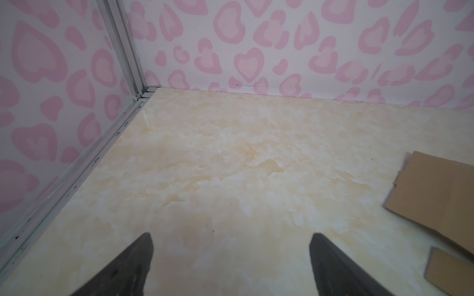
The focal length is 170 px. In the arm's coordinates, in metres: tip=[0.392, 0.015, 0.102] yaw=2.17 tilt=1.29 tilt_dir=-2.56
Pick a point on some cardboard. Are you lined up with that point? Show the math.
Cardboard: pixel (427, 206)
Spot straight below the gripper: (225, 284)
Offset right in the picture ≈ 0.256 m
Offset up in the picture ≈ 0.070 m
Picture right, in the arm's axes = (cos(yaw), sin(yaw)) = (cos(2.17), sin(2.17)) = (-0.564, 0.826)
Picture up, in the arm's axes = (-sin(yaw), cos(yaw)) = (-0.826, -0.564)
Move = offset right × picture right + offset up × picture up = 0.256 × (-0.564, 0.826) + 0.070 × (-0.826, -0.564) = (-0.202, 0.172) m
Goal = tip + move = (0.392, 0.015) + (-0.202, 0.172) = (0.190, 0.187) m
Distance to move = √((-0.202)² + 0.172²) = 0.265 m
Lined up (within 0.02 m)? 0.265 ≥ 0.02, so no
